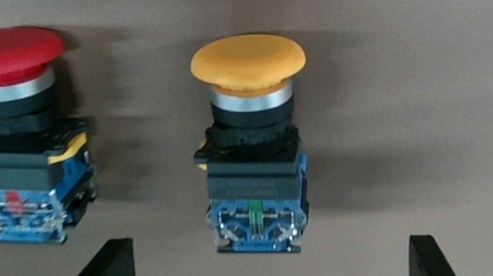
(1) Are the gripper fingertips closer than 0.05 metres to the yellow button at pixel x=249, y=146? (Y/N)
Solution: Y.
